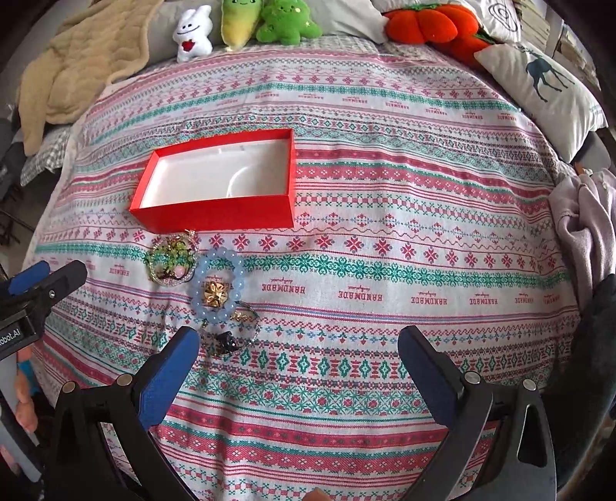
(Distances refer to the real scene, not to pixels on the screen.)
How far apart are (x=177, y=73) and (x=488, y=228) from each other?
0.65 meters

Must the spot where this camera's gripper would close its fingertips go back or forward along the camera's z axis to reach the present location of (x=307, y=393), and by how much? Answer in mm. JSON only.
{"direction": "forward", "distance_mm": 47}

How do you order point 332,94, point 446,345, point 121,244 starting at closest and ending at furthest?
1. point 446,345
2. point 121,244
3. point 332,94

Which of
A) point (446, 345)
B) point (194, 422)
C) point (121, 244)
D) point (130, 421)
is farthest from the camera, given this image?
point (121, 244)

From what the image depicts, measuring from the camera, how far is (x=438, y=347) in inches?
7.55

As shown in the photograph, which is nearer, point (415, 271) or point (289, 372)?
point (289, 372)

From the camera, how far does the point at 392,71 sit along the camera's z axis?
0.32 meters

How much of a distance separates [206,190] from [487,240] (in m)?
0.33

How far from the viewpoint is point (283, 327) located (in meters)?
0.21

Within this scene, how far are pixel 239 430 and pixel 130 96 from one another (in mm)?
689

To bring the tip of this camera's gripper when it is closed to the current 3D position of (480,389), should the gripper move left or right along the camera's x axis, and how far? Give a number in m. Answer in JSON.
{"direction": "right", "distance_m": 0.059}

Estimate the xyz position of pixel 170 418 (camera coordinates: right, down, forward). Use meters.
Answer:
(-0.128, 0.155, 0.167)

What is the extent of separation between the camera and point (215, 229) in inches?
9.98

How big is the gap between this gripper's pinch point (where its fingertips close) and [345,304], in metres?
0.09

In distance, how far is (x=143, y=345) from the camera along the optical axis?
7.97 inches

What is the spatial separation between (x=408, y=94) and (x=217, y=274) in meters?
0.41

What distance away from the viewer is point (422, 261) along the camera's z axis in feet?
0.73

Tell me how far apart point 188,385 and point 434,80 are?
23.03 inches

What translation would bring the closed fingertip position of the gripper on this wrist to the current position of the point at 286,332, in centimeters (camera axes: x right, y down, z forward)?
(-1.4, 2.8, 7.8)

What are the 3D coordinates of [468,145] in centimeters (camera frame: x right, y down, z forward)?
(27.1, -18.5, 27.8)

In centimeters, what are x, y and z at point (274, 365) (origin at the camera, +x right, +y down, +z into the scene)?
(-2.3, 9.1, 19.0)

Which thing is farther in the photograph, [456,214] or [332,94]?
[332,94]

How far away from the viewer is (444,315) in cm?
19.9

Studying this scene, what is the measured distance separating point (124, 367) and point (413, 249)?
0.34 meters

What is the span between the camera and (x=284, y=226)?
0.24 m

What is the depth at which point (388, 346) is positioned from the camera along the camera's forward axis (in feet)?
0.65

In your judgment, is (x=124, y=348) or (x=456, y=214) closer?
(x=124, y=348)
